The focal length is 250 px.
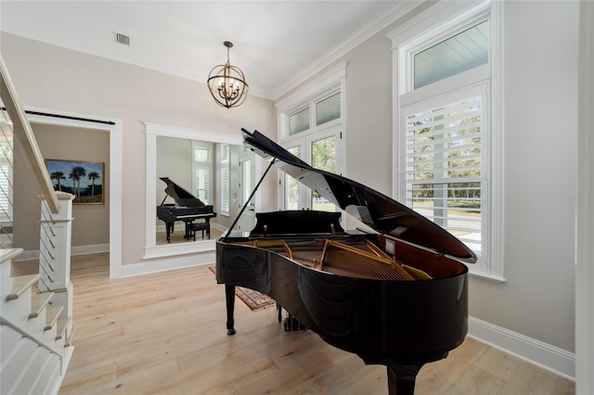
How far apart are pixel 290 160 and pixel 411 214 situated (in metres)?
0.81

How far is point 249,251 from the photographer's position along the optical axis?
1.91m

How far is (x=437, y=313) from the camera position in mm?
1100

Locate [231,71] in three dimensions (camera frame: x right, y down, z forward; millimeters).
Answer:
(-1031, -1981, 3914)

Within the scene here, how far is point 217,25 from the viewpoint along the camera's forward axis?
2.98 meters

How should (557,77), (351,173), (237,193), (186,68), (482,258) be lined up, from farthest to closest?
(237,193), (186,68), (351,173), (482,258), (557,77)

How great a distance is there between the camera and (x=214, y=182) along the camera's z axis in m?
4.72

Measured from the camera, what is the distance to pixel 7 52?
3.01m

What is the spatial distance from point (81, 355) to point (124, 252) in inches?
77.1

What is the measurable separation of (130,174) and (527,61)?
15.2 feet

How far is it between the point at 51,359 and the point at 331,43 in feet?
13.4

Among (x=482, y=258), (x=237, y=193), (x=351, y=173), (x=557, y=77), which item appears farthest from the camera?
(x=237, y=193)

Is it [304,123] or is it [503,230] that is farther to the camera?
[304,123]

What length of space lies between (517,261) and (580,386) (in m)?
1.86

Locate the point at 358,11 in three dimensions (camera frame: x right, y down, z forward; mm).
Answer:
(690, -2080, 2777)

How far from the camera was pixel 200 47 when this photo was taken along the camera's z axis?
3.44 metres

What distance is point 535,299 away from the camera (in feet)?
6.13

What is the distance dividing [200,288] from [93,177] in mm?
3621

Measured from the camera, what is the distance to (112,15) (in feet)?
9.41

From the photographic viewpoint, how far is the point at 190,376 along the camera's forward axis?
5.61 ft

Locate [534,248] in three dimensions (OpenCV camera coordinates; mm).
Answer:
(1778, 386, 1863)

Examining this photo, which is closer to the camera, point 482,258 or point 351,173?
point 482,258

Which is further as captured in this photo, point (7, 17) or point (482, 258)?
point (7, 17)
